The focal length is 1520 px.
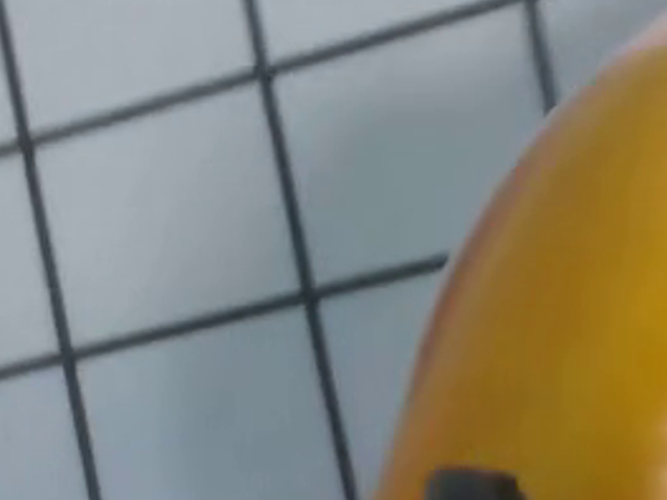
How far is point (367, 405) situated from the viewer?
0.271 metres

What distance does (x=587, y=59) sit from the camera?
26.0 centimetres

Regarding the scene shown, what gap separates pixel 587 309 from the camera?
192 mm

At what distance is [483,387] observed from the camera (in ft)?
0.643

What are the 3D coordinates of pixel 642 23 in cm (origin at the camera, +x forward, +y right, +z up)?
(25.7, 5.2, 3.8)

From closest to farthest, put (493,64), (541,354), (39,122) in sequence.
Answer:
(541,354) → (493,64) → (39,122)

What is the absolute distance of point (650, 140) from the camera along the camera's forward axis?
197 millimetres

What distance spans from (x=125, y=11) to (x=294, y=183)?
0.157 feet

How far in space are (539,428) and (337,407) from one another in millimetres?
86

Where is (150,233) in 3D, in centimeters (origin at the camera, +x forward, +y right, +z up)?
(28.7, -3.4, 0.3)

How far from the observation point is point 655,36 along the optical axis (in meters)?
0.242

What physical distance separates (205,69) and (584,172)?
10.4 centimetres

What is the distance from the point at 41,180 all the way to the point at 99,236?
0.055 feet

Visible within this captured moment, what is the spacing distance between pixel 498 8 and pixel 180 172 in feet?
0.218

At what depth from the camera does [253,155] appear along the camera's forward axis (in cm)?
28.0

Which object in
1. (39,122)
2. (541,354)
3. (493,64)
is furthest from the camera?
(39,122)

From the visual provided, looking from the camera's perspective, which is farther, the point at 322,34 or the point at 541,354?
the point at 322,34

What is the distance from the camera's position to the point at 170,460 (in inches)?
11.17

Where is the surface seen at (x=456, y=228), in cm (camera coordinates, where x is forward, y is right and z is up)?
(26.7, 2.2, 0.4)

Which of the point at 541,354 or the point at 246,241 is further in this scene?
the point at 246,241

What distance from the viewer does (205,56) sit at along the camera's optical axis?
0.932ft

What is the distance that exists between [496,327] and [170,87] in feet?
0.362
